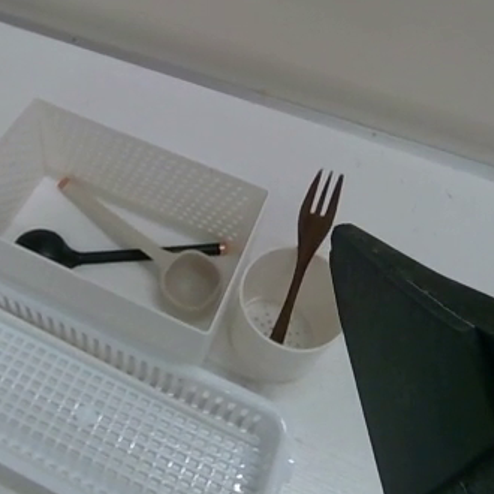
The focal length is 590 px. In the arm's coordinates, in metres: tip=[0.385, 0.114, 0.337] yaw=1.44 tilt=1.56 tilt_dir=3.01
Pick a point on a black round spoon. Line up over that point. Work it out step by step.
Black round spoon: pixel (45, 241)
Where the gripper would land: (143, 490)
Offset right in the picture ≈ -0.085 m
Offset up in the picture ≈ 0.172 m
Picture right, in the arm's axes = (cos(yaw), sin(yaw)) = (cos(1.44), sin(1.44)) = (0.130, 0.991)
Picture up, in the arm's axes = (-sin(yaw), cos(yaw)) = (-0.991, 0.130)
Move = offset right × picture right + offset up × picture up = -0.085 × (0.130, 0.991) + 0.172 × (-0.991, 0.130) = (-0.182, -0.062) m
Target = tip + move = (0.385, 0.114) + (-0.182, -0.062) = (0.203, 0.052) m
Length of the move = √((-0.182)² + (-0.062)²) = 0.192 m
Lined up before moving (within 0.02 m)? 0.192 ≥ 0.02, so no
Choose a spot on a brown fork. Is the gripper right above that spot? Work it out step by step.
Brown fork: pixel (315, 223)
Where the gripper would land: (143, 490)
Offset right in the picture ≈ 0.111 m
Offset up in the picture ≈ 0.146 m
Picture right, in the arm's axes = (cos(yaw), sin(yaw)) = (cos(1.44), sin(1.44)) = (0.130, 0.991)
Picture up, in the arm's axes = (-sin(yaw), cos(yaw)) = (-0.991, 0.130)
Move = offset right × picture right + offset up × picture up = 0.111 × (0.130, 0.991) + 0.146 × (-0.991, 0.130) = (-0.130, 0.129) m
Target = tip + move = (0.385, 0.114) + (-0.130, 0.129) = (0.255, 0.243) m
Length of the move = √((-0.130)² + 0.129²) = 0.183 m
Lined up (within 0.02 m)? 0.183 ≥ 0.02, so no
